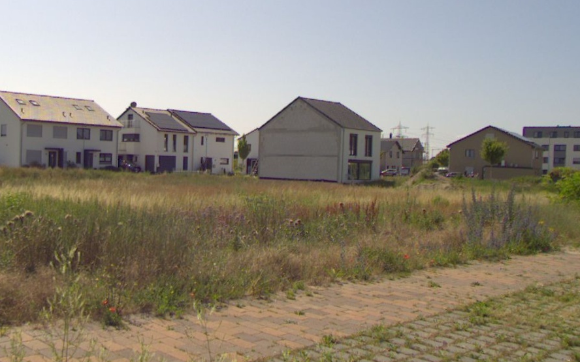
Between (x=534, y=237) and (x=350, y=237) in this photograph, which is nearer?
(x=350, y=237)

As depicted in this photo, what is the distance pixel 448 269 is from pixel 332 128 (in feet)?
214

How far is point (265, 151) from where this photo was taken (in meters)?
80.6

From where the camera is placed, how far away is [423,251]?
10422 mm

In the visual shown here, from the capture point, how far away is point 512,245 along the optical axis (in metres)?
12.4

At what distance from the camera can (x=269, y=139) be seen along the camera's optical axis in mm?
80170

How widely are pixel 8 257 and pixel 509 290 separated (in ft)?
19.1

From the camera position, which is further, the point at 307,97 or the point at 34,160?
the point at 307,97

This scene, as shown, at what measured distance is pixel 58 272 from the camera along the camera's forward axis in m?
6.78

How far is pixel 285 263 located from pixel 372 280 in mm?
1141

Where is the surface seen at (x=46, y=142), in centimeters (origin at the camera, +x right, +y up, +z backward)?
(-2811, 434, -7133)

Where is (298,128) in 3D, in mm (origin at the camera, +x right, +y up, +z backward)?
(704, 5909, -77443)

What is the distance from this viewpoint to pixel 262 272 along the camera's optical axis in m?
7.53

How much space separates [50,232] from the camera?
704 centimetres

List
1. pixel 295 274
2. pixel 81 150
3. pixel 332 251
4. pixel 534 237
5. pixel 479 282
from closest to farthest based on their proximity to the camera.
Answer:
pixel 295 274, pixel 479 282, pixel 332 251, pixel 534 237, pixel 81 150

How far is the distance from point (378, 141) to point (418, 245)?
69.3m

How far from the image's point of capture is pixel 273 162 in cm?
7980

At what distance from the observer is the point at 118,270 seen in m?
6.79

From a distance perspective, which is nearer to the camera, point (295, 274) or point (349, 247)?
point (295, 274)

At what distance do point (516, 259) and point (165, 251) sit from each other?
6325mm

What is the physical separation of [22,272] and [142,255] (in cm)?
133

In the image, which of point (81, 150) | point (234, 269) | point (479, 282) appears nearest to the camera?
point (234, 269)

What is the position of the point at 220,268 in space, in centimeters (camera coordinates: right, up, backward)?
(-83, -98, -756)
